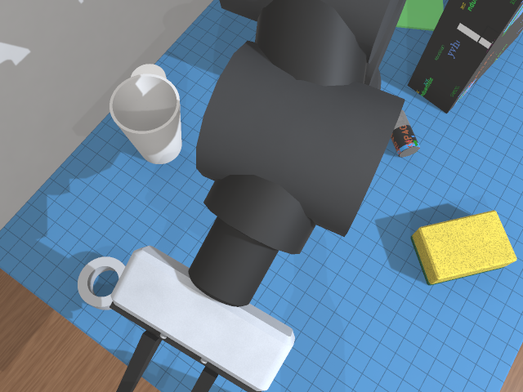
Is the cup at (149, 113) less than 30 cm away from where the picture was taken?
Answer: Nope.
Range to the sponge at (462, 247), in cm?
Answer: About 51.3 cm.
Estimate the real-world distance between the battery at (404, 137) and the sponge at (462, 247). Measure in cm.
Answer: About 14.0 cm.
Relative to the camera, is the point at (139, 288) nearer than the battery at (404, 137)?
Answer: Yep.
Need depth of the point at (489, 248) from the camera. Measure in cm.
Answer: About 51.3 cm.
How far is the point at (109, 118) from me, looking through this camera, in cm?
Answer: About 60.4 cm.
